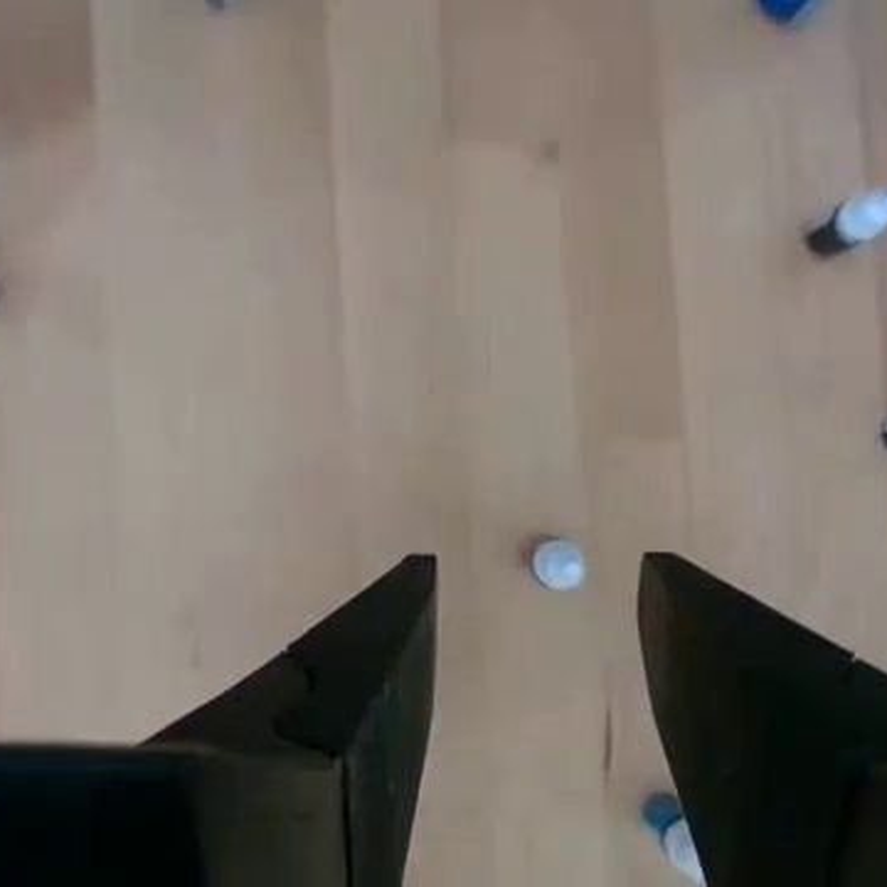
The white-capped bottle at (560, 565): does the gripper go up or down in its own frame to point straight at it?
Down
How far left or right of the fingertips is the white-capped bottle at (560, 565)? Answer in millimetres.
Right by 32 millimetres
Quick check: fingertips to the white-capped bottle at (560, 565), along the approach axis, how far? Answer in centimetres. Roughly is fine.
About 17 centimetres
